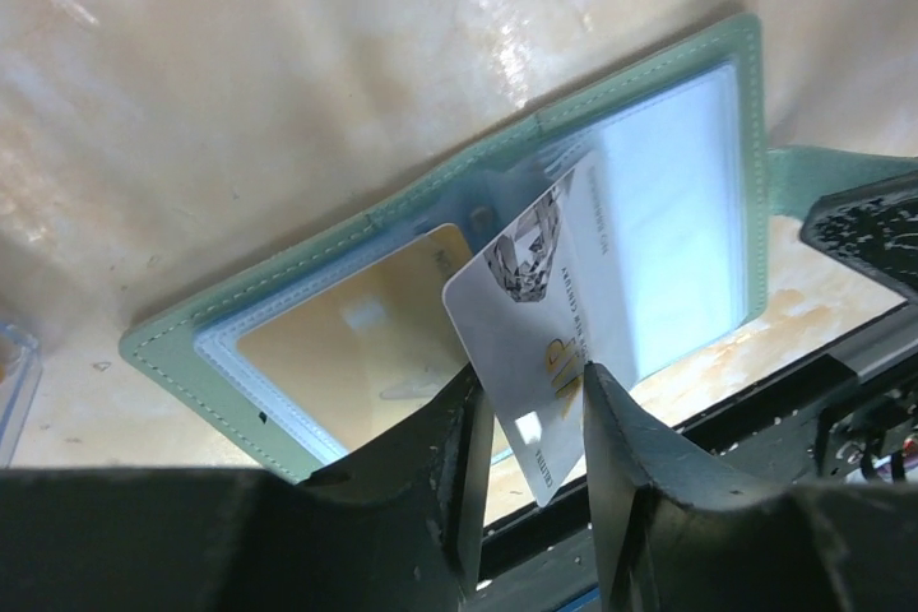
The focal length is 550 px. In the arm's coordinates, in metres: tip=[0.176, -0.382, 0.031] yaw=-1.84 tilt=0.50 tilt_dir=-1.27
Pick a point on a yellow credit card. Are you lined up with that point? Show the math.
Yellow credit card: at (357, 353)
Going straight down, the gripper lands at: (534, 377)
Error right in the picture ≈ -0.044 m
Error up in the picture ≈ 0.015 m
Picture right, in the arm's axes = (cos(yaw), sin(yaw)) = (cos(-1.84), sin(-1.84)) = (-0.266, -0.964)
Picture up, in the arm's axes = (-sin(yaw), cos(yaw)) = (0.964, -0.266)
Move = error right × picture right + error up × picture up = -0.044 × (-0.266, -0.964) + 0.015 × (0.964, -0.266) = (0.026, 0.038) m
Target = tip + move = (0.176, -0.382) + (0.026, 0.038) = (0.202, -0.344) m
Distance to move = √(0.026² + 0.038²) = 0.046 m
Lined up (within 0.02 m)? 0.046 ≥ 0.02, so no
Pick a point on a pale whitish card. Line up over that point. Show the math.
Pale whitish card: at (542, 274)
Going straight down, the gripper lands at: (534, 377)
Error right in the picture ≈ 0.000 m
Error up in the picture ≈ 0.034 m
Picture right, in the arm's axes = (cos(yaw), sin(yaw)) = (cos(-1.84), sin(-1.84)) = (-0.266, -0.964)
Picture up, in the arm's axes = (-sin(yaw), cos(yaw)) = (0.964, -0.266)
Move = error right × picture right + error up × picture up = 0.000 × (-0.266, -0.964) + 0.034 × (0.964, -0.266) = (0.033, -0.009) m
Target = tip + move = (0.176, -0.382) + (0.033, -0.009) = (0.209, -0.391) m
Distance to move = √(0.033² + (-0.009)²) = 0.034 m
Lined up to begin with (within 0.02 m)? 0.034 ≥ 0.02, so no
